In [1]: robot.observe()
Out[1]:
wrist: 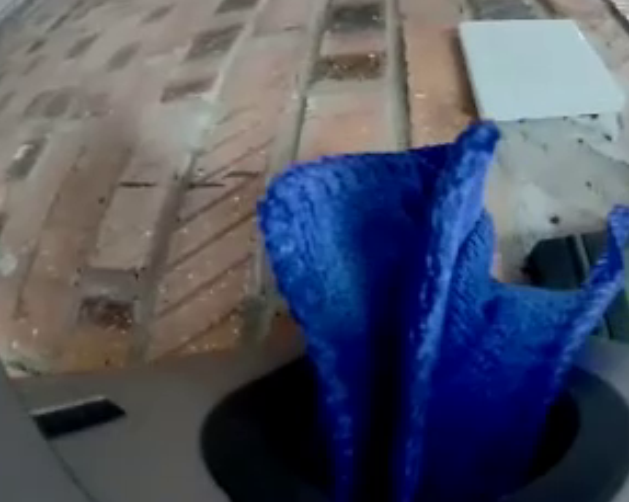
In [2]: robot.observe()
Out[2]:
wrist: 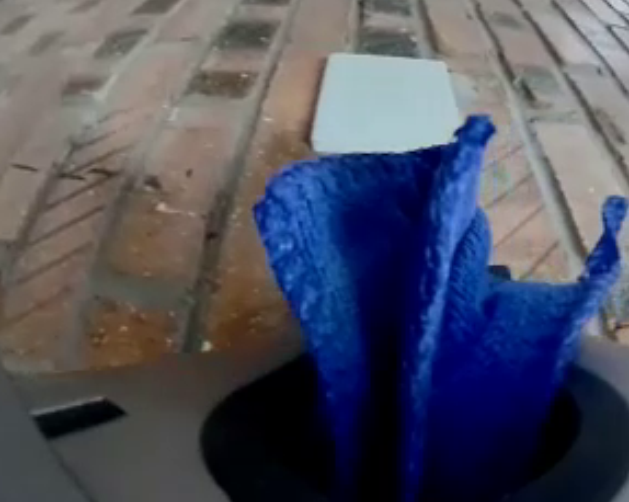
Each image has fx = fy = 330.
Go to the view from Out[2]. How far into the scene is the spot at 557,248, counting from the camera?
About 0.141 metres.
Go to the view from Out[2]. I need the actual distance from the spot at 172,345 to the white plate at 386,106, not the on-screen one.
roughly 0.167 metres
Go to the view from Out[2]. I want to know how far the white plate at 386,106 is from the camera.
That's 0.186 metres.
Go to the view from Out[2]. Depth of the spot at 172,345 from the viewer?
It's 0.152 metres away.
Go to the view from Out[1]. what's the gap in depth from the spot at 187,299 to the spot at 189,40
The spot at 189,40 is farther by 0.107 metres.
